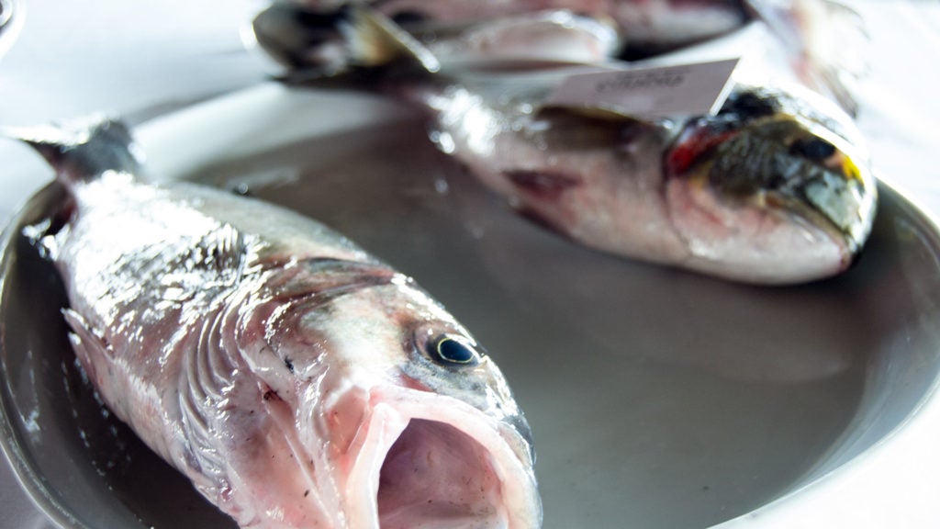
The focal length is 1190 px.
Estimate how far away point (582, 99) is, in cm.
53.7
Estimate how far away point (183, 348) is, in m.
0.399
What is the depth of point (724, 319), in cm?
48.4
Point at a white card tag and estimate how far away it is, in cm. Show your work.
Location: (650, 90)
Edge pixels: (548, 98), (731, 84)
Size in the image = sqrt((731 - 548)^2 + (98 - 84)^2) = 184 px
Physical size: about 8.0 cm
Distance from the camera = focal length * physical size / size in the image = 1190 * 8.0 / 184 = 51.7 cm
